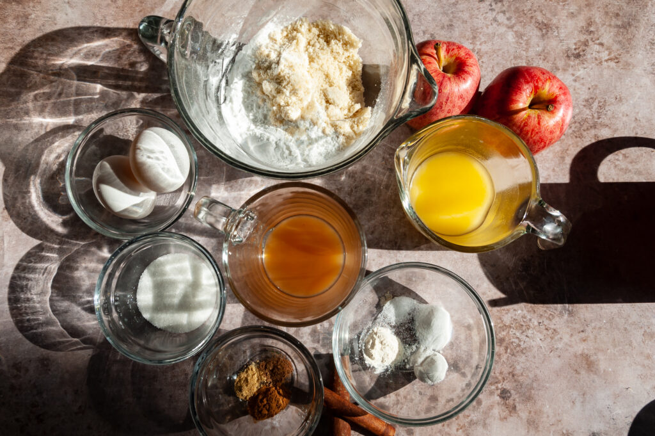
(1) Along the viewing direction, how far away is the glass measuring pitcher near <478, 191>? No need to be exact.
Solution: 430 mm
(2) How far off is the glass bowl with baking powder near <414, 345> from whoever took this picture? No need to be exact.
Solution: 439 mm
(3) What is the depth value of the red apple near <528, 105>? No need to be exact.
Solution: 438 mm
